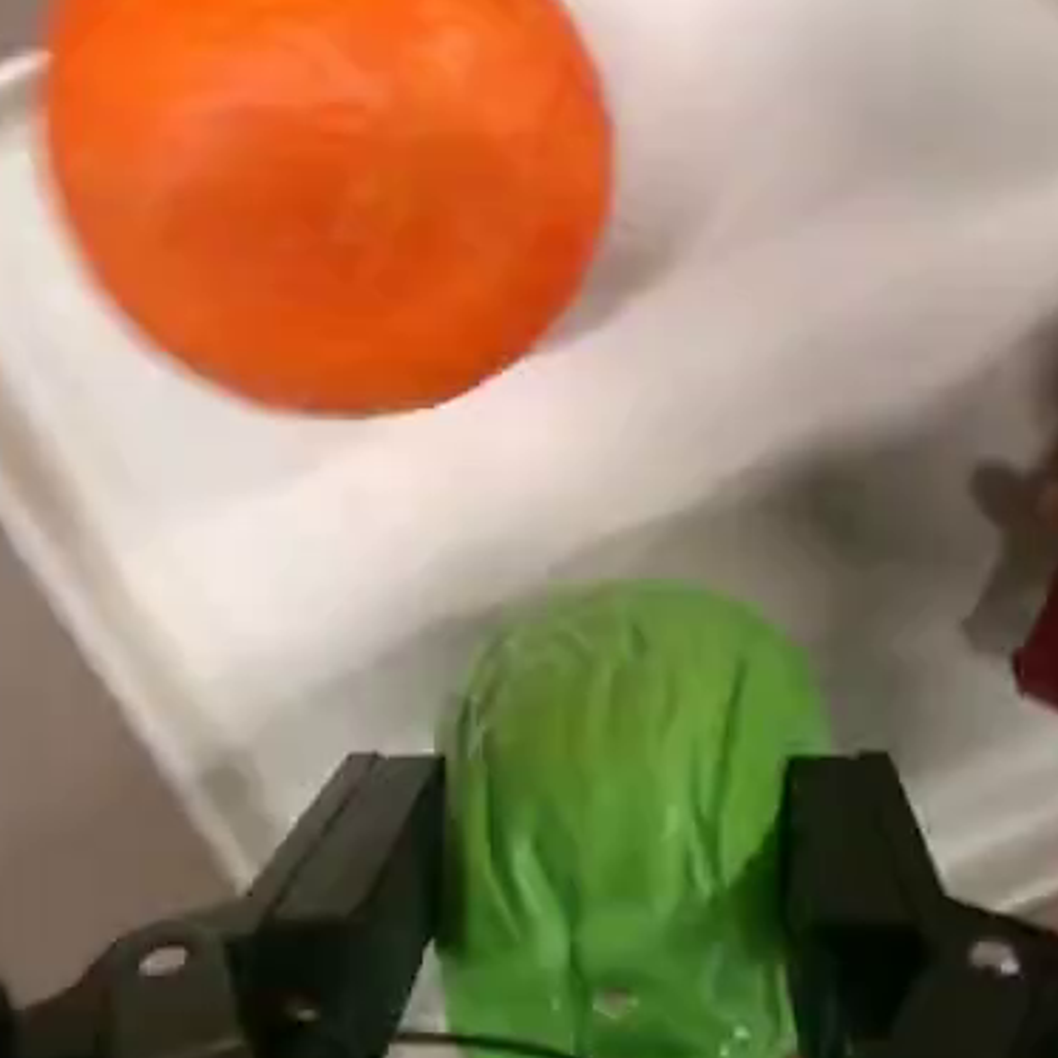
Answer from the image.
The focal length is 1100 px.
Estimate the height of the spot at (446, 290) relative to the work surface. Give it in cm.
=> Roughly 6.2 cm
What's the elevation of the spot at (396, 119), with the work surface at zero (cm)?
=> Roughly 6.7 cm
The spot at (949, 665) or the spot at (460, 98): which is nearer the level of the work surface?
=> The spot at (949, 665)
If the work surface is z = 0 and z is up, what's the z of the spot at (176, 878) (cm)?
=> Roughly 0.0 cm
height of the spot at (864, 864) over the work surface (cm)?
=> Roughly 9.9 cm
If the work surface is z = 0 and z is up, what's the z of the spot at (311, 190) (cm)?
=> Roughly 6.8 cm
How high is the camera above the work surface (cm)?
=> Roughly 19.9 cm
